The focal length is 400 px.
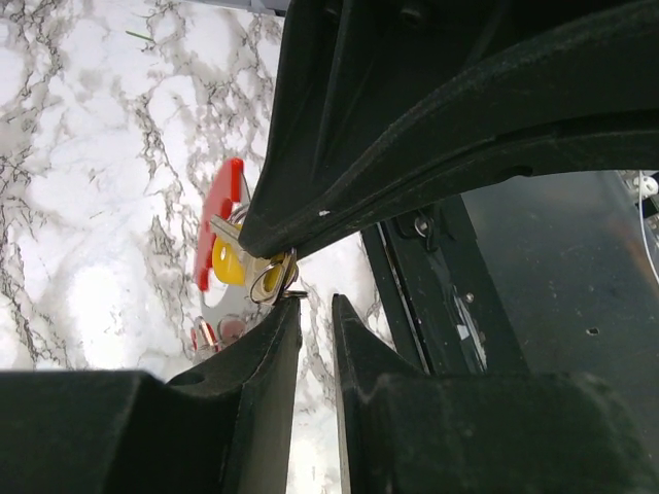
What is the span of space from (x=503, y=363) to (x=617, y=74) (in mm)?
444

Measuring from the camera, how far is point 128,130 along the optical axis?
1.302 ft

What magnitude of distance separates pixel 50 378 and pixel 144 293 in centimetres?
33.8

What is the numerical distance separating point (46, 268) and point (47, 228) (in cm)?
3.5

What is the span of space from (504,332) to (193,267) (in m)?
0.351

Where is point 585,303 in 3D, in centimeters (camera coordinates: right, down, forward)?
(34.2, 6.9, 54.0)

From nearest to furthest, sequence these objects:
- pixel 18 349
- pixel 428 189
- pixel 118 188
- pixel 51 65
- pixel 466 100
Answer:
pixel 466 100 < pixel 428 189 < pixel 18 349 < pixel 118 188 < pixel 51 65

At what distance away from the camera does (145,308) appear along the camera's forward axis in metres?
0.337

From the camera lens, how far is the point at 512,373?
0.448 m

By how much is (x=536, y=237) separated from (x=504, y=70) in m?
0.556

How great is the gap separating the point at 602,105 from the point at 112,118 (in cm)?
43.5

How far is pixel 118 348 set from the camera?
0.318m

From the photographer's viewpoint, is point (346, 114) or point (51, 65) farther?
point (51, 65)

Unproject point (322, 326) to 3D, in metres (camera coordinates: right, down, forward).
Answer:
(-0.009, 0.072, 0.390)

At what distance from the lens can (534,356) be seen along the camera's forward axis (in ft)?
1.544

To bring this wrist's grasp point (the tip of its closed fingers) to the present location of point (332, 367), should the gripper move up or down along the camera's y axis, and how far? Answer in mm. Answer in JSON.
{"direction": "down", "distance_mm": 90}

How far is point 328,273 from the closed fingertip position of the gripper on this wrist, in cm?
26.7

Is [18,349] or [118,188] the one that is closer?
[18,349]

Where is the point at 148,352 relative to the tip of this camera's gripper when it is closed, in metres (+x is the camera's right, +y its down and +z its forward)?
(-0.142, 0.063, 0.176)

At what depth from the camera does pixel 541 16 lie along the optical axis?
70 mm

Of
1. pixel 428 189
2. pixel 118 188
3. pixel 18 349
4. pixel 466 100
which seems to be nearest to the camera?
pixel 466 100

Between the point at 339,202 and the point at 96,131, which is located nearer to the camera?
the point at 339,202

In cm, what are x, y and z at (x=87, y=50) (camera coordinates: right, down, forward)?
(-25.5, -20.9, 41.5)

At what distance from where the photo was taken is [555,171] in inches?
3.62

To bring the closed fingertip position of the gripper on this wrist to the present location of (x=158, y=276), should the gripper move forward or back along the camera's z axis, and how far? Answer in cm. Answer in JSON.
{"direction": "forward", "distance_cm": 20.3}

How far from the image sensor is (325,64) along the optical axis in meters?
0.115

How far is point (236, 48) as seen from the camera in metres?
0.494
